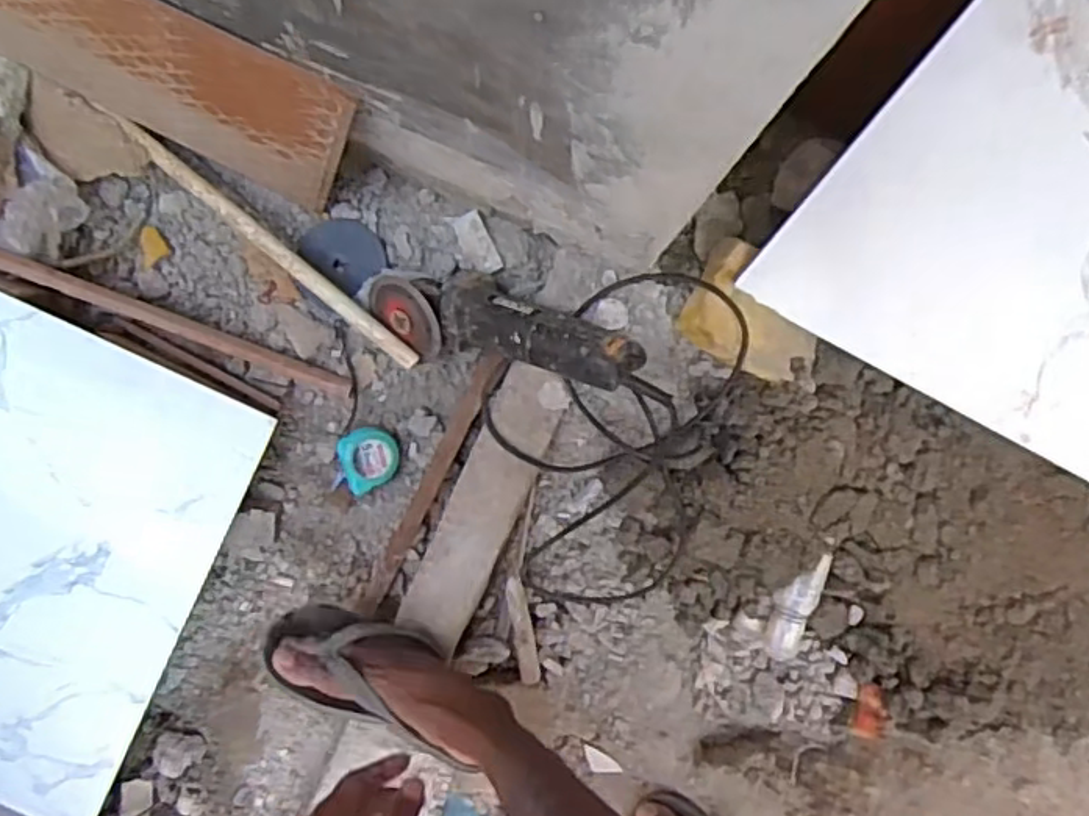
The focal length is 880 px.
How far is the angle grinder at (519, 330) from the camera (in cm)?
87.9
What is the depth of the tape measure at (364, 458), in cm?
99.7
